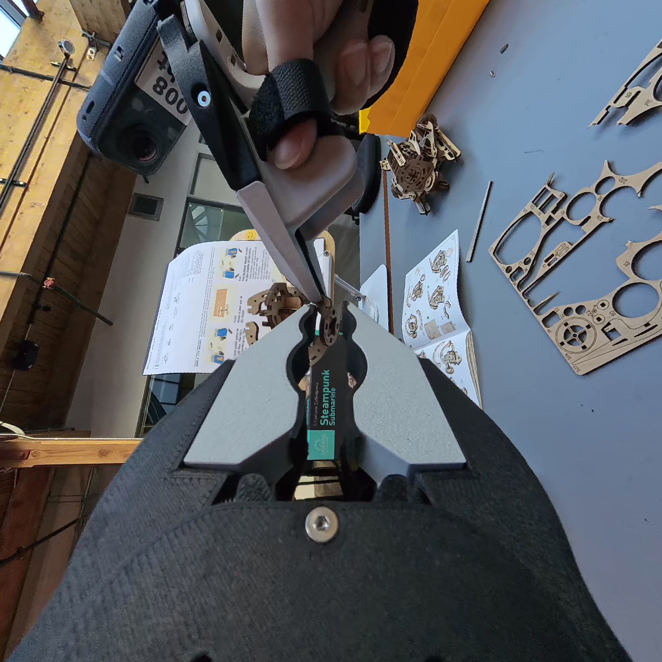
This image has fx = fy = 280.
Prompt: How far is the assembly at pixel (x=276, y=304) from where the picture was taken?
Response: 5.7 inches

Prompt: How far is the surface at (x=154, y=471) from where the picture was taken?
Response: 2.5 inches

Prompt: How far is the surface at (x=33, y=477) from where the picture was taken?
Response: 122.4 inches

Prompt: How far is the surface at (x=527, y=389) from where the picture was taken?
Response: 10.7 inches

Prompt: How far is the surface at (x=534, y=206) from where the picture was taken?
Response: 10.8 inches

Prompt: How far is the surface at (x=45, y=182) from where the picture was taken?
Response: 110.9 inches

